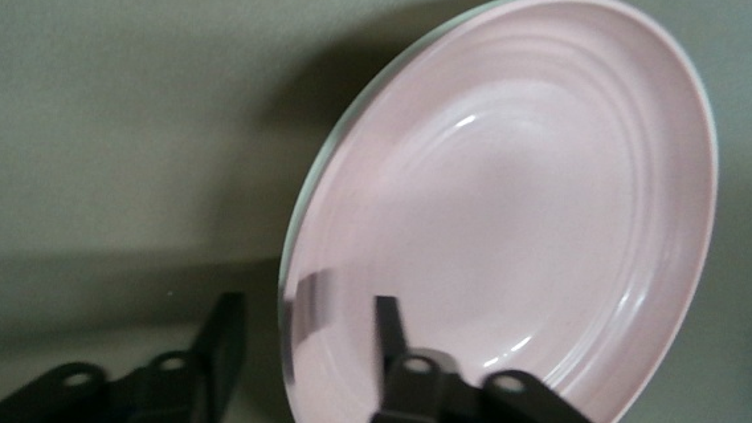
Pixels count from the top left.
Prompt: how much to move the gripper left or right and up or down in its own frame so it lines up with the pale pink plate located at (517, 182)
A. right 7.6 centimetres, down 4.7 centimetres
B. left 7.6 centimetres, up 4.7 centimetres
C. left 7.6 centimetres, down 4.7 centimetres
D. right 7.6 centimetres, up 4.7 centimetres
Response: D

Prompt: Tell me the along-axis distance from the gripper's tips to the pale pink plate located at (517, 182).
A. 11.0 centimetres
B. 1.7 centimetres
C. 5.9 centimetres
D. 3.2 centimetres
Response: D

